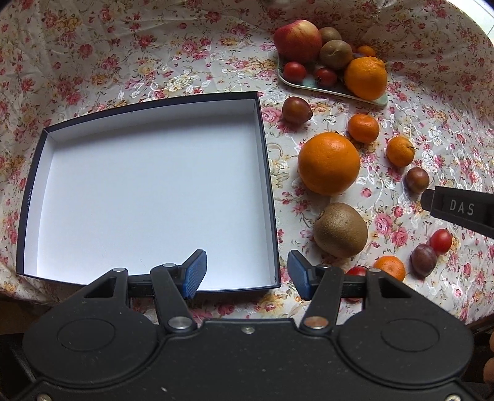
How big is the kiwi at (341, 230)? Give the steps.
True span ≈ 4.9 cm
Edges: (325, 251), (357, 211)
Span in pixels = √((357 - 325)² + (251 - 211)²) = 51 px
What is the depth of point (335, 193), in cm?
22.2
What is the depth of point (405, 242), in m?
0.235
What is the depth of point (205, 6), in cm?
28.1
